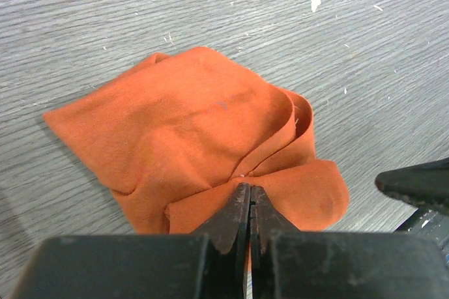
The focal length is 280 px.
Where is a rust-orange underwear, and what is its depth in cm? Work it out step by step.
Position in the image: (193, 130)
Edges: (64, 143), (314, 137)
Size in pixels = sqrt((314 - 64)^2 + (143 - 137)^2) = 250 px
Real size: about 13.0 cm
Distance from the camera = focal length * real size / size in pixels = 280 * 13.0 / 250 = 14.6 cm
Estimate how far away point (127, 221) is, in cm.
13.9
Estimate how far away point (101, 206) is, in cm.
13.3
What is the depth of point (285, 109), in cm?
16.9
